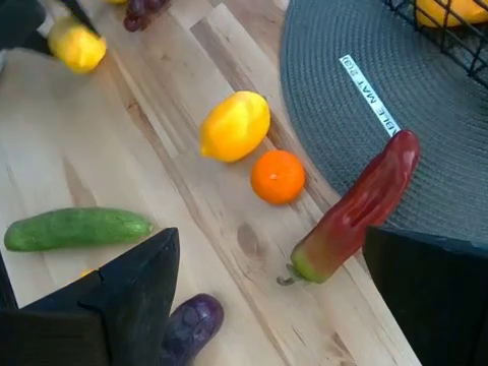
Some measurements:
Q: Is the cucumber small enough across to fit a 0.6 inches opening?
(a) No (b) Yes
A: (a)
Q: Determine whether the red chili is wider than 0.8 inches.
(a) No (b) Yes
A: (b)
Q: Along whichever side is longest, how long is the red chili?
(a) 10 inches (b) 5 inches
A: (b)
